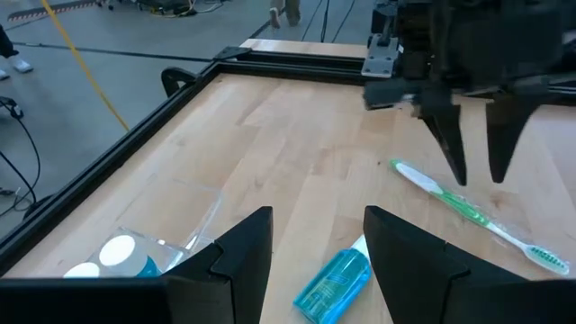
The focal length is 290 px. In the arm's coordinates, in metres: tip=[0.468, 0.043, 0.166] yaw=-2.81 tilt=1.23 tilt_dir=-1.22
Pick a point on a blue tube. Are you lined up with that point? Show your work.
Blue tube: at (335, 281)
Spot straight below the gripper: below the picture
Gap right in the picture ≈ 0.019 m
Gap up in the picture ≈ 0.051 m
Picture right, in the arm's axes = (cos(yaw), sin(yaw)) = (cos(-2.81), sin(-2.81)) = (-0.946, -0.326)
Picture up, in the arm's axes = (-sin(yaw), cos(yaw)) = (0.326, -0.946)
Move = gap right × picture right + gap up × picture up = 0.019 × (-0.946, -0.326) + 0.051 × (0.326, -0.946) = (-0.001, -0.054) m
Target = tip + move = (0.468, 0.043) + (-0.001, -0.054) = (0.467, -0.011) m
Length of the move = √((-0.001)² + (-0.054)²) = 0.054 m
Lined up (within 0.02 m)? 0.054 ≥ 0.02, so no
